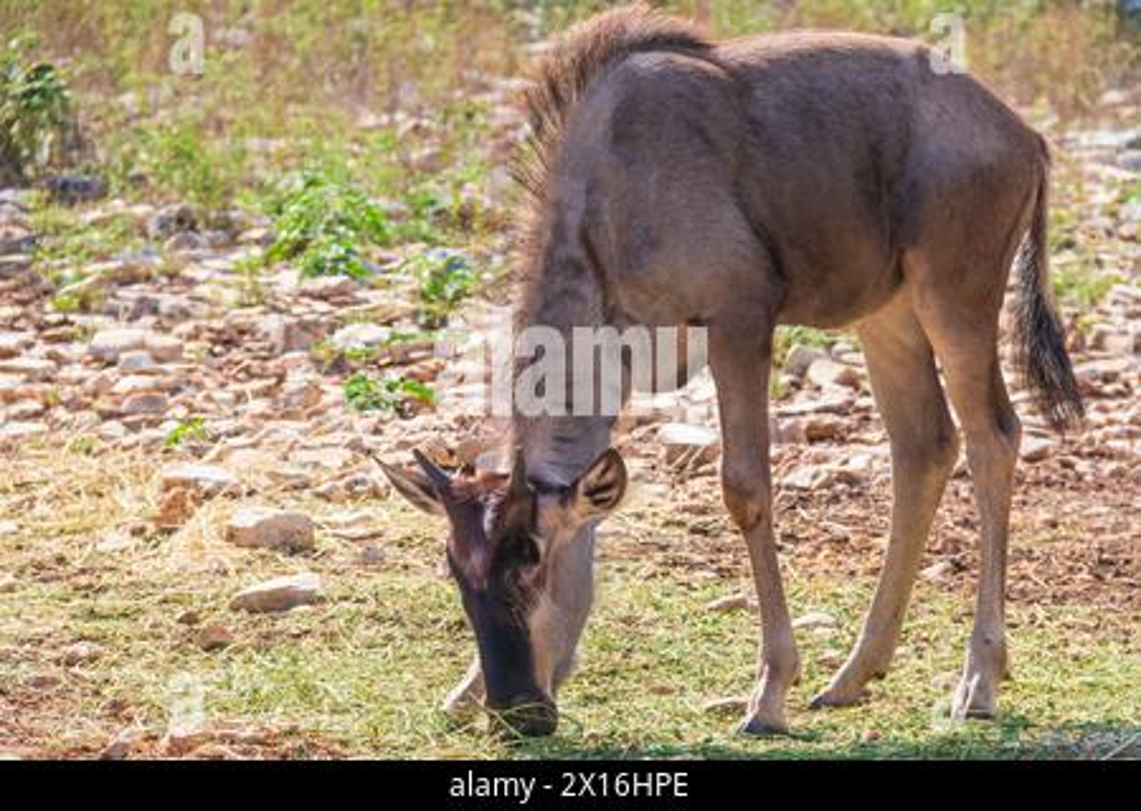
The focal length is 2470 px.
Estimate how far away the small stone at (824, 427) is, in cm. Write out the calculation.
Edge pixels: (803, 430), (850, 425)
Physical span ≈ 23.3 cm
Span in the image = √((850 − 803)² + (430 − 425)²) = 47 px
Depth = focal length × physical span ÷ span in the image = 2470 × 23.3 ÷ 47 = 1224.5 cm
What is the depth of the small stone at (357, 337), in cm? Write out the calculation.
Edge pixels: (329, 339), (391, 333)
Physical span ≈ 34.1 cm
Span in the image = √((391 − 329)² + (339 − 333)²) = 62 px
Depth = focal length × physical span ÷ span in the image = 2470 × 34.1 ÷ 62 = 1358.5 cm
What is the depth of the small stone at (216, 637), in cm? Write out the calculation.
Edge pixels: (195, 638), (233, 637)
Physical span ≈ 14.0 cm
Span in the image = √((233 − 195)² + (638 − 637)²) = 38 px
Depth = focal length × physical span ÷ span in the image = 2470 × 14.0 ÷ 38 = 910.0 cm
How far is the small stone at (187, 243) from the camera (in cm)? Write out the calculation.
Edge pixels: (162, 244), (211, 244)
Physical span ≈ 31.0 cm
Span in the image = 211 − 162 = 49 px
Depth = focal length × physical span ÷ span in the image = 2470 × 31.0 ÷ 49 = 1562.7 cm
